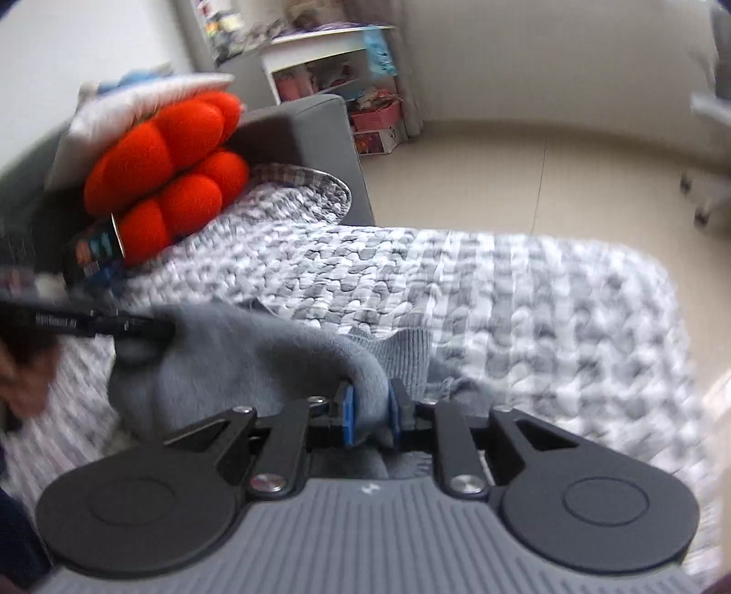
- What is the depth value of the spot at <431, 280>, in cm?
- About 29.1cm.
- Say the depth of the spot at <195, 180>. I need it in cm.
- About 52.2cm.
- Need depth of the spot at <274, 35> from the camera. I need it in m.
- About 1.242m.
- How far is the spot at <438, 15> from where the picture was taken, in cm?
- About 133.5cm.
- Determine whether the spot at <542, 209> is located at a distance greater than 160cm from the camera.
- No.
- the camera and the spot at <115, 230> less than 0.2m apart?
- No.
